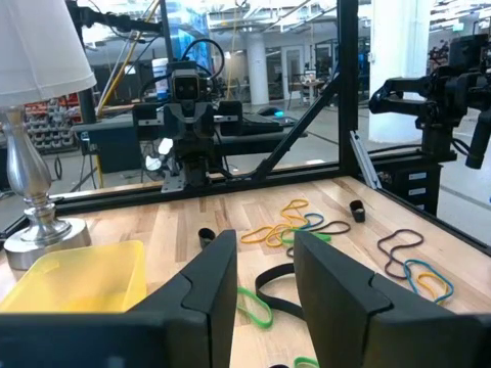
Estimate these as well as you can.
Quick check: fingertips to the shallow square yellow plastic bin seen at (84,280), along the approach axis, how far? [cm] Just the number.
21.5
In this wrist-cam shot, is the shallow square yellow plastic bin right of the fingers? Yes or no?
no
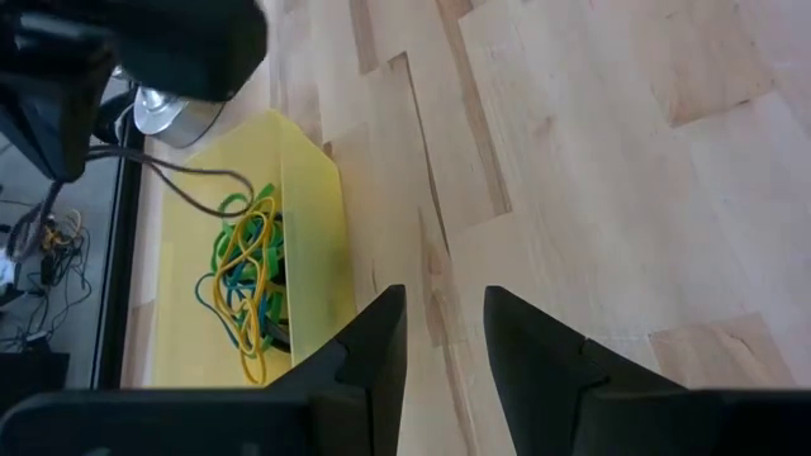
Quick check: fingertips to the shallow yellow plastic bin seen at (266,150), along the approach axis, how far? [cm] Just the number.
20.7
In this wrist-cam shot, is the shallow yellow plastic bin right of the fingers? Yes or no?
no
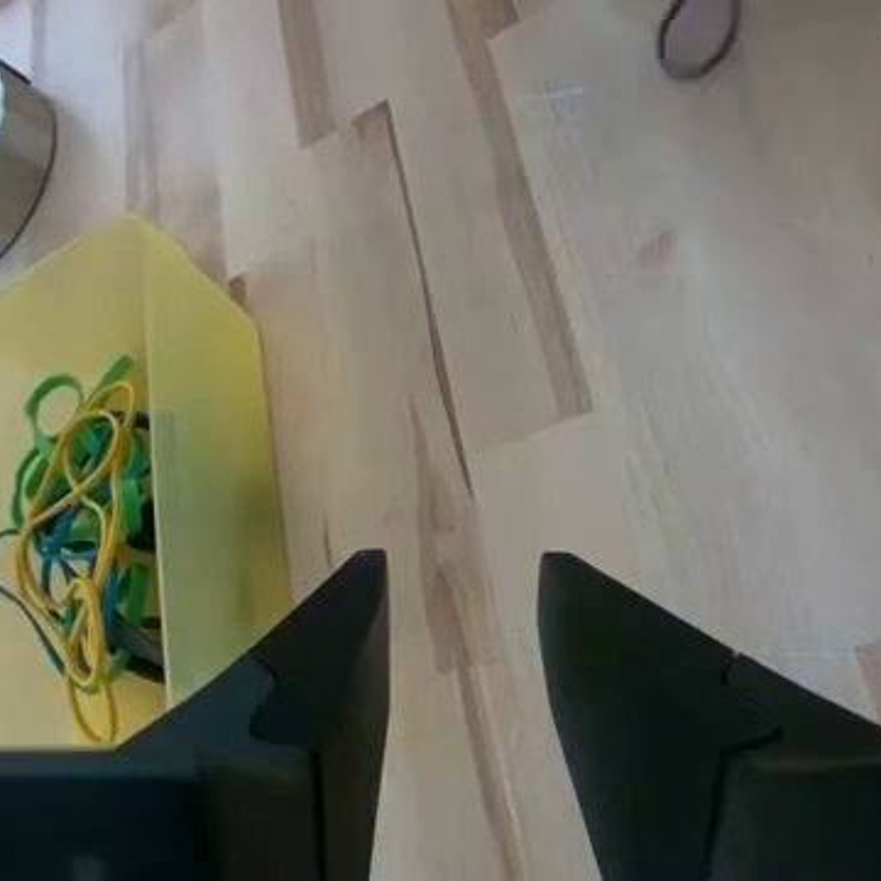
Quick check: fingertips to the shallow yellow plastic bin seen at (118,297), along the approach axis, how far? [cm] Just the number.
20.8
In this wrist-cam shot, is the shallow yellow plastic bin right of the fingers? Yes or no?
no
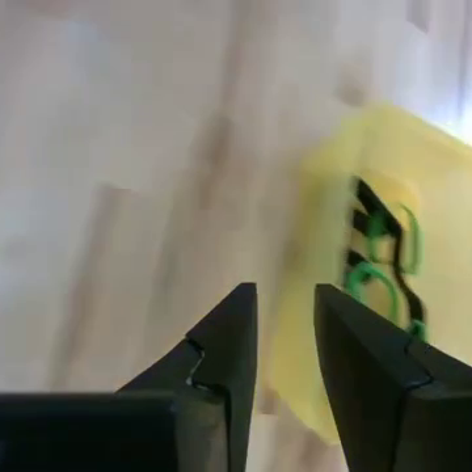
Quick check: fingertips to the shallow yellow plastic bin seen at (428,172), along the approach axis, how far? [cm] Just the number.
21.2
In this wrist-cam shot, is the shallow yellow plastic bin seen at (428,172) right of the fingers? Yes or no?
yes
